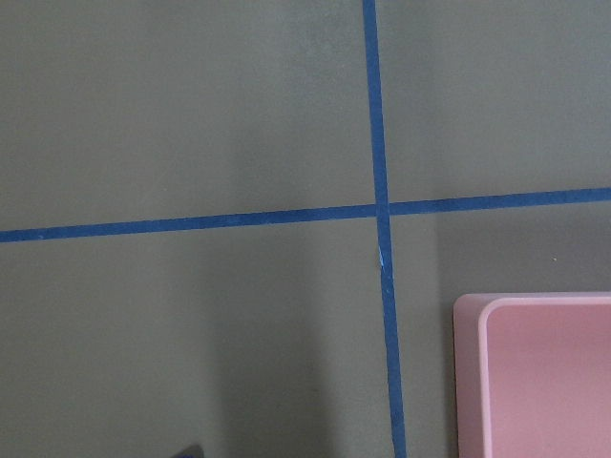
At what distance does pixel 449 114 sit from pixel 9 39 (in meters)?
0.38

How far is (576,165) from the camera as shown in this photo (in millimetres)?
336

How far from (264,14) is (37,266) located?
28.5cm

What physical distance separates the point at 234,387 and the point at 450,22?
0.34m

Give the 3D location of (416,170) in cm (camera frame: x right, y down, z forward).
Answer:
(8.7, -4.5, 34.8)

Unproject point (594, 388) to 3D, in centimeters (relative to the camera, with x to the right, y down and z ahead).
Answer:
(21.2, 11.9, 32.4)

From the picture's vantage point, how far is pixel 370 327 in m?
0.35

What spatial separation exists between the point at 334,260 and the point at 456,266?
9.5 centimetres

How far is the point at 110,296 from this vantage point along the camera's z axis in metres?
0.37

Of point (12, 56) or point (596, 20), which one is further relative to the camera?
point (12, 56)

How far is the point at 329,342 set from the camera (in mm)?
350

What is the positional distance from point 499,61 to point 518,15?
3.9 centimetres

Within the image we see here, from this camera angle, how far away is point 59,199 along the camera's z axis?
375 mm

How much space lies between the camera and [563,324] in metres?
0.33

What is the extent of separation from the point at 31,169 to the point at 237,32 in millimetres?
211

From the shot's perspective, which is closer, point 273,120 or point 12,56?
point 273,120

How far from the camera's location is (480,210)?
0.34 m

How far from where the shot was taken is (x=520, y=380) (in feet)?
1.08

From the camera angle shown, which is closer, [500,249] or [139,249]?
[500,249]

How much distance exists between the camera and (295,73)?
359 mm

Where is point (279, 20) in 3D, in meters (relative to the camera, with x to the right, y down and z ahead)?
(-0.022, -0.170, 0.361)
